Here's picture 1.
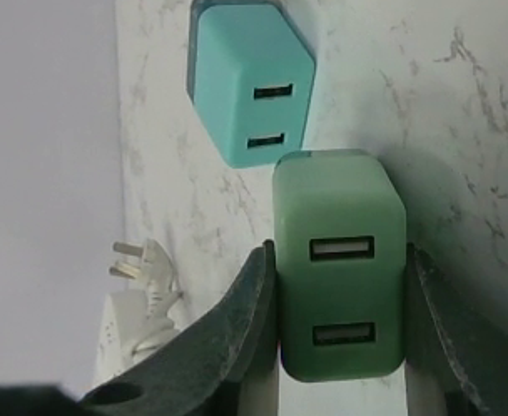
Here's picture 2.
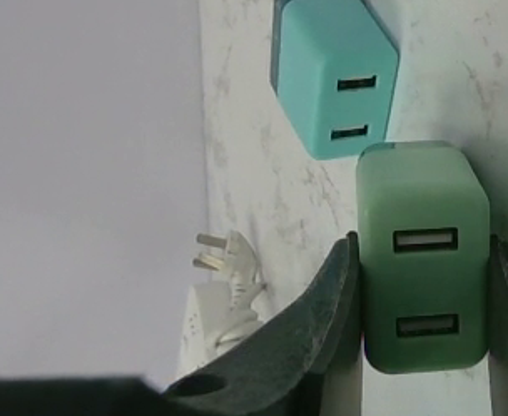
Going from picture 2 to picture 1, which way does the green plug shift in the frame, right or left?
left
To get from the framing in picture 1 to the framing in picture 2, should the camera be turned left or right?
left
